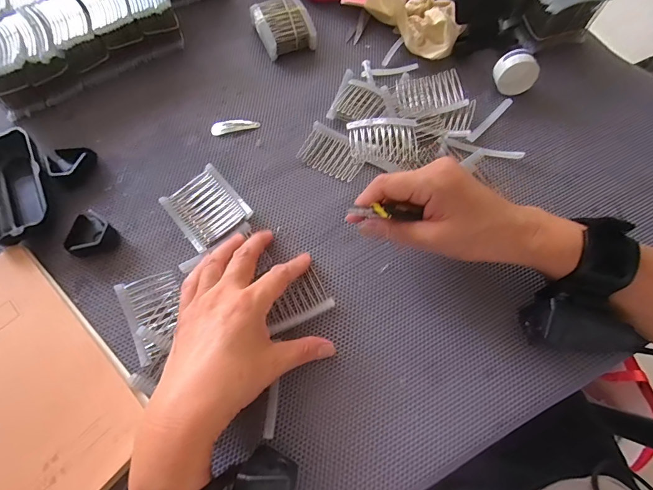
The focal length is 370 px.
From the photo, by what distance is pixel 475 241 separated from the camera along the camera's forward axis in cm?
24.9

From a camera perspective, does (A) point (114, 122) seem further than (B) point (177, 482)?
Yes

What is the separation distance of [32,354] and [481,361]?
13.52 inches

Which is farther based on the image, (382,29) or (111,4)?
(382,29)

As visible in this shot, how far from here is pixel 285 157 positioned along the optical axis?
35.4 centimetres

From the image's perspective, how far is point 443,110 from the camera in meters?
0.37

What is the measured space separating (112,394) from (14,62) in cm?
31.3

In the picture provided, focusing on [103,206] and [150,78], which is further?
[150,78]

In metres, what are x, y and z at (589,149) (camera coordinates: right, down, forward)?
(0.291, -0.106, 0.408)

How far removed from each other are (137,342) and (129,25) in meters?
0.31

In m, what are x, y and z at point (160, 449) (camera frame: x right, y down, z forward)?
(-0.088, 0.108, 0.196)

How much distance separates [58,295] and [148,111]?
7.99 inches

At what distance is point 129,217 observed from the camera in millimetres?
331

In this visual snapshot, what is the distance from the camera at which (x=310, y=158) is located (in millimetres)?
354

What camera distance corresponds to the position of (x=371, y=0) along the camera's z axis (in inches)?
15.44

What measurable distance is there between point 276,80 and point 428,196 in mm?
236

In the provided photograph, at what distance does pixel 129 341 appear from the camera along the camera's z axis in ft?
0.93

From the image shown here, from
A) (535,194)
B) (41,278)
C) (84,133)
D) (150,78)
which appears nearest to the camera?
(41,278)

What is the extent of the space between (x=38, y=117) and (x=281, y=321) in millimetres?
334

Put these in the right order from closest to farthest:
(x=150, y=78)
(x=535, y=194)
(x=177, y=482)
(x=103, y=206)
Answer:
1. (x=177, y=482)
2. (x=103, y=206)
3. (x=150, y=78)
4. (x=535, y=194)

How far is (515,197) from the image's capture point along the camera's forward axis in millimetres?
504

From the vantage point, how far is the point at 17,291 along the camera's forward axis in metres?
0.29

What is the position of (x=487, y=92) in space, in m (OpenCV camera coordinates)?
(0.166, -0.158, 0.381)
